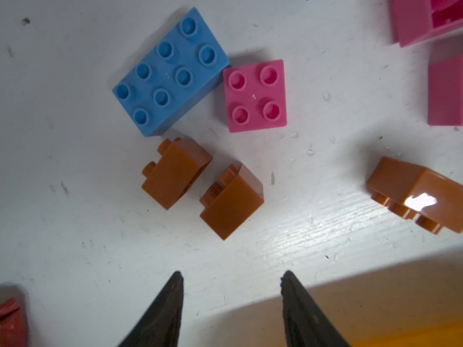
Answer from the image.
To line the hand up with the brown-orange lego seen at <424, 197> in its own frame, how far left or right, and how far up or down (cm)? right by 9.1cm, up by 3.6cm
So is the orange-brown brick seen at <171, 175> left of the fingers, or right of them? left
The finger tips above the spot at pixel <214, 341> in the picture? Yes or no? yes
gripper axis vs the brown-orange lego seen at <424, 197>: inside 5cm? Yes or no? no
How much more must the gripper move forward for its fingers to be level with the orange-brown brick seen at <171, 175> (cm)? 3.3cm
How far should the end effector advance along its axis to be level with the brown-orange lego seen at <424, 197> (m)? 0.014m
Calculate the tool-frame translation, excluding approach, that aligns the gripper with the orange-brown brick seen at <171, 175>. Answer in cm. left by 3.1cm, up by 3.7cm
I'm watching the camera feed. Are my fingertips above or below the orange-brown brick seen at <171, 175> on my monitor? below
